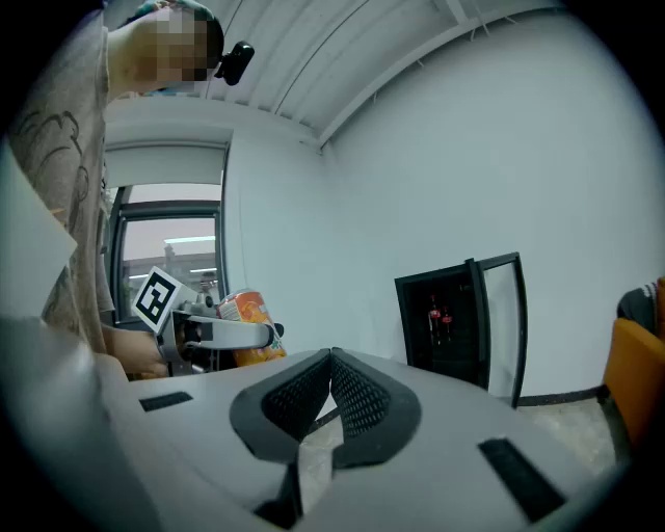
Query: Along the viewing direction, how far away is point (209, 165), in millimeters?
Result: 1063 mm.
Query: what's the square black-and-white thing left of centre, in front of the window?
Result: A fiducial marker tag
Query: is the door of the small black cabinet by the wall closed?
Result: No, it's standing open.
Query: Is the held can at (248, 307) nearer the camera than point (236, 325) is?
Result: No.
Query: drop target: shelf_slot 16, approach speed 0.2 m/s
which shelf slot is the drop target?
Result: The drop target is shelf slot 16.
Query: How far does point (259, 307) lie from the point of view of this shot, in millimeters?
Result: 172 mm.
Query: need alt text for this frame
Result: Fisheye view over a white table, with dark gripper jaws in front, a person holding a second gripper at an orange can, and a small black fridge-like cabinet behind.
